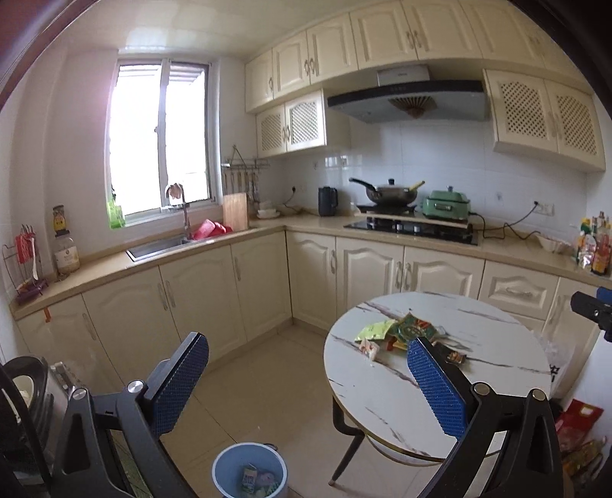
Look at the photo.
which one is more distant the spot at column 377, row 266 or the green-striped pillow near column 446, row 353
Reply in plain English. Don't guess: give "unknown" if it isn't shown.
unknown
Compare the depth of the spot at column 310, row 414 and the spot at column 247, row 114. Which is farther? Reply in plain English.
The spot at column 247, row 114 lies farther out.
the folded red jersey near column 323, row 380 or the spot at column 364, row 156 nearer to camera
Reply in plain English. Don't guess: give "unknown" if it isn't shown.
unknown
Q: distance between the spot at column 427, row 243 and the tan tile floor near column 268, row 402? Reply in plain English. Don't guess: give "unknown" if it isn't shown.
Close to 1.15 m.
How far does the camera sit from the spot at column 116, row 323? Reply in plain English.
Its depth is about 0.90 m.
